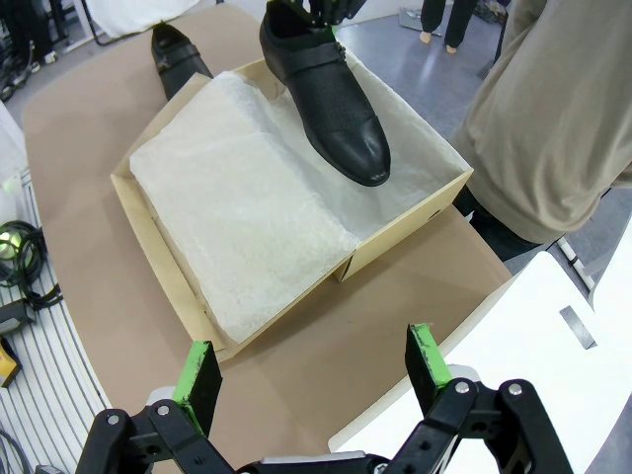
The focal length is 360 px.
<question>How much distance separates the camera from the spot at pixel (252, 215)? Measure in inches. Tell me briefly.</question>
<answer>Looks like 16.7 inches.</answer>
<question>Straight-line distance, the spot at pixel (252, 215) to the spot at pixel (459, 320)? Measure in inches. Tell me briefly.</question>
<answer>I get 12.5 inches.</answer>
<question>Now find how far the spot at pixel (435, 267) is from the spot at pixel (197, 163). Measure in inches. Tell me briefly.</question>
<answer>Around 14.6 inches.</answer>
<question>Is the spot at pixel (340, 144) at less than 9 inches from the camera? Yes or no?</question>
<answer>No.</answer>
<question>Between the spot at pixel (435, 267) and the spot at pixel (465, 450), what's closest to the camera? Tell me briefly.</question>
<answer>The closer one is the spot at pixel (465, 450).</answer>
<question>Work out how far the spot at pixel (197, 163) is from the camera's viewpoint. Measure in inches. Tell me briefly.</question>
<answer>It's roughly 18.3 inches from the lens.</answer>
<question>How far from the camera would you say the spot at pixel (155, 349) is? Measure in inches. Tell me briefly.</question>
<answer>16.9 inches, roughly.</answer>
